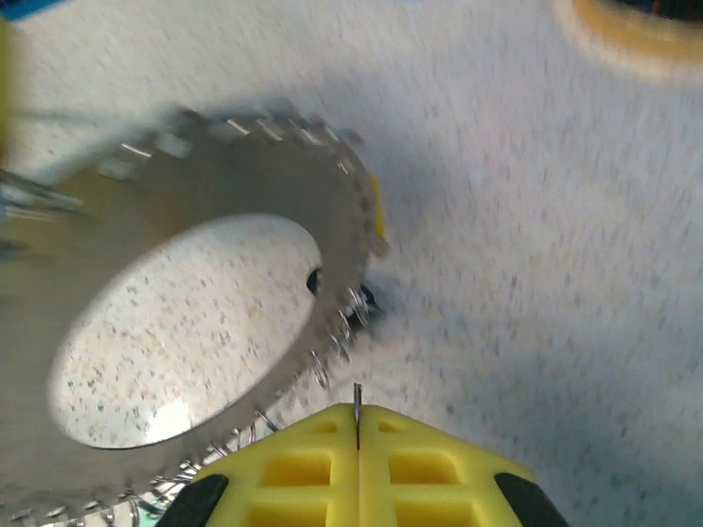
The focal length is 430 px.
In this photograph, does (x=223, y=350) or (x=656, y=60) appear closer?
(x=223, y=350)

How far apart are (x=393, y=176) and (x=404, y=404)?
0.457 ft

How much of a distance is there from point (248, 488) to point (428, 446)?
0.03 m

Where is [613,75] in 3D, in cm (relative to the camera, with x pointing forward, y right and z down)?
(28.3, 17.3, -12.8)

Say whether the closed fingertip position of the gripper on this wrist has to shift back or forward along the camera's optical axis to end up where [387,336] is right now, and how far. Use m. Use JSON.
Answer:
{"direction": "forward", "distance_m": 0.128}

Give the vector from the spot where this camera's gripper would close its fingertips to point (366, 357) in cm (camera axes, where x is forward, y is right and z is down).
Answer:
(12.4, 0.5, 1.0)

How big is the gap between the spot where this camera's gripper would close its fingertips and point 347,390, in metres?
0.12

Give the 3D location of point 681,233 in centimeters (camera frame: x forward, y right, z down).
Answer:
(22.2, 17.1, -1.8)

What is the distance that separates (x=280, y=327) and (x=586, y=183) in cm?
19.1

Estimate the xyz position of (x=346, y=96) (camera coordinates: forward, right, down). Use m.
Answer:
(0.314, -0.005, -0.126)

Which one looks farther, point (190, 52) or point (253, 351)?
point (190, 52)

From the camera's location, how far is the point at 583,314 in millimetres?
210

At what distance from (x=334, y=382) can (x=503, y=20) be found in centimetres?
30.0

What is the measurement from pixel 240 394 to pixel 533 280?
0.532 ft

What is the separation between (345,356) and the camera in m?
0.22

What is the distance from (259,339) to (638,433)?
18.2 cm

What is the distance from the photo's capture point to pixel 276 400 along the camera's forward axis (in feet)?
0.69

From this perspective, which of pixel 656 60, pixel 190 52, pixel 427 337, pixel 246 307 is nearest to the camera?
pixel 427 337

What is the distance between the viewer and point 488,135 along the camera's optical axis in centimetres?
27.4

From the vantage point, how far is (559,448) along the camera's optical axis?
0.18 meters

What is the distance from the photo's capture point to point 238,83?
1.120ft

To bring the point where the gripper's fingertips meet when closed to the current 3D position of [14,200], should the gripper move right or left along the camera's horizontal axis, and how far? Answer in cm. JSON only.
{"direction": "left", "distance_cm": 5.7}

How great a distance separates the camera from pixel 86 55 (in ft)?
1.31

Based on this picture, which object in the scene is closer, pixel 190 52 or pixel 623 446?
pixel 623 446

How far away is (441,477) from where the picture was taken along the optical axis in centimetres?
7.2

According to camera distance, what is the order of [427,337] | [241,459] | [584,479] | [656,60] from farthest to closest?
[656,60] → [427,337] → [584,479] → [241,459]

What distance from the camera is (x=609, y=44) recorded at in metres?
0.30
